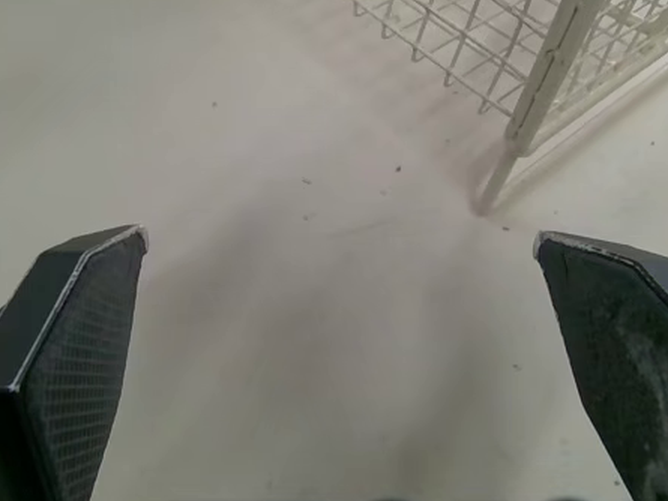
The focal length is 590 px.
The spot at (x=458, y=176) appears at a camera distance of 0.179 m.
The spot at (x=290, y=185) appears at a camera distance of 0.177 m.
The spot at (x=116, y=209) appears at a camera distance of 0.169 m.
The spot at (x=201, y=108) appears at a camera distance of 0.194 m.
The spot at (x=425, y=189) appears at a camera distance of 0.176 m.
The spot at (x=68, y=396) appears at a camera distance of 0.068 m.
